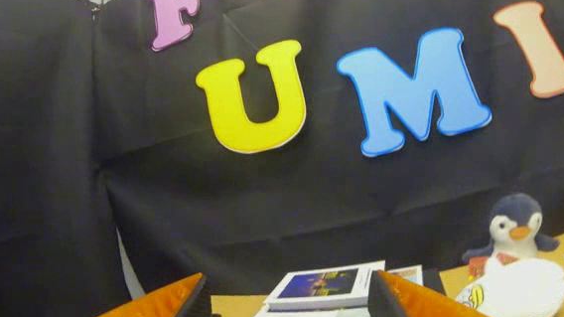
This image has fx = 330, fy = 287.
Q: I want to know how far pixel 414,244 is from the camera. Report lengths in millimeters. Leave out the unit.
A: 766
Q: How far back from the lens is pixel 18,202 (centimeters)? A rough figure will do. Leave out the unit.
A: 71
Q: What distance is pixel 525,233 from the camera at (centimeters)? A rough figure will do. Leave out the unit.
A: 42
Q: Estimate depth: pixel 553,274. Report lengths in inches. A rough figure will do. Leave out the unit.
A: 13
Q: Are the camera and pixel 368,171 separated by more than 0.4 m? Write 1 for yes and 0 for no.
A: 1
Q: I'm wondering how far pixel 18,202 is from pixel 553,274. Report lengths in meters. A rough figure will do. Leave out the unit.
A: 1.23
